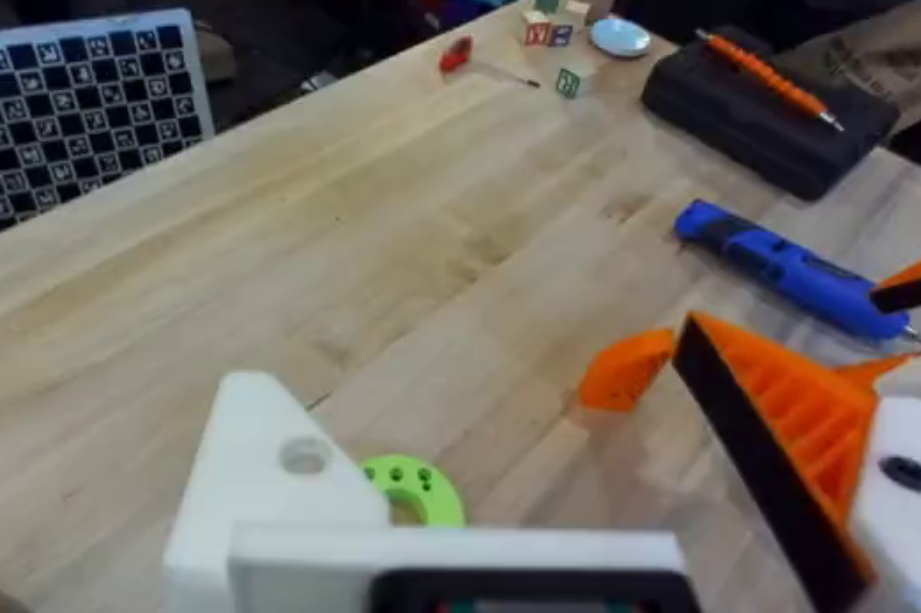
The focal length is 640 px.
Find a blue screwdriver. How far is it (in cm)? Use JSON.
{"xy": [826, 288], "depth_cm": 56.5}
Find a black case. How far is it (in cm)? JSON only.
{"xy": [700, 94], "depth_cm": 72.3}
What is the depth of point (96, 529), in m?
0.421
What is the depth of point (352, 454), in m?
0.469
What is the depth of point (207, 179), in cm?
64.5
